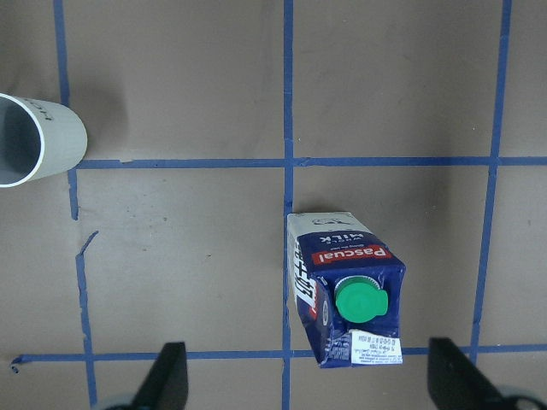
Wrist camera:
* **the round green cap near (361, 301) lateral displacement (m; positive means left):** -0.05
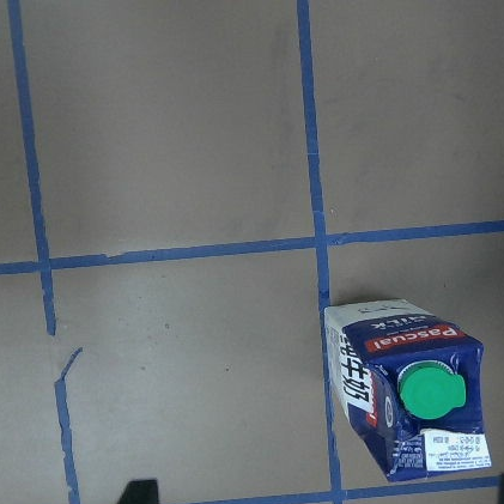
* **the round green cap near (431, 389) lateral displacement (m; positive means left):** -0.07
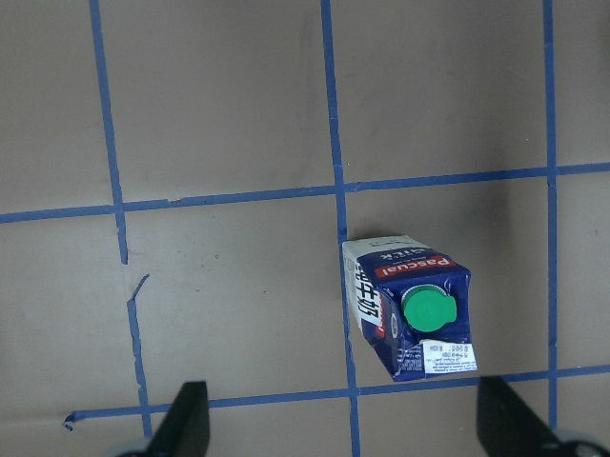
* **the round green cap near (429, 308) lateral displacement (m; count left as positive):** -0.07
